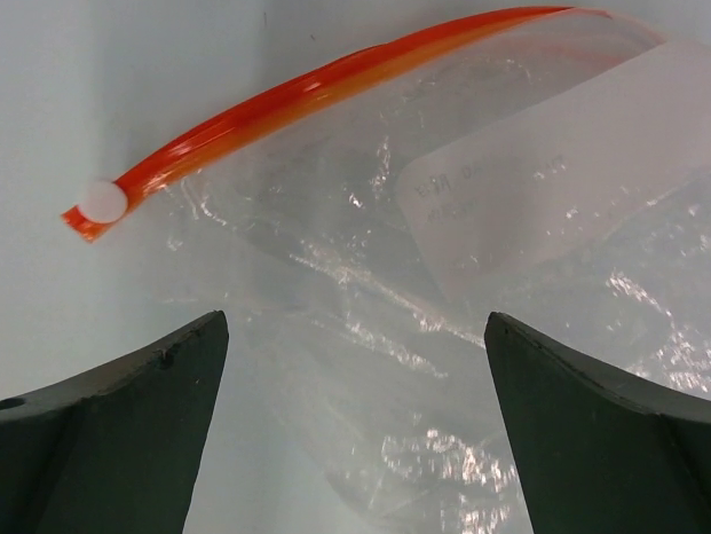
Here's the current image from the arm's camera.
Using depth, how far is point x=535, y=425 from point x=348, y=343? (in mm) 125 mm
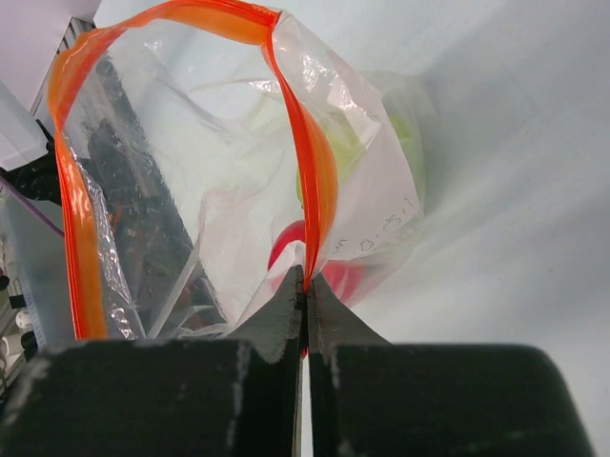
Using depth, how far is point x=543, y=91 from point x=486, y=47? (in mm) 55 mm
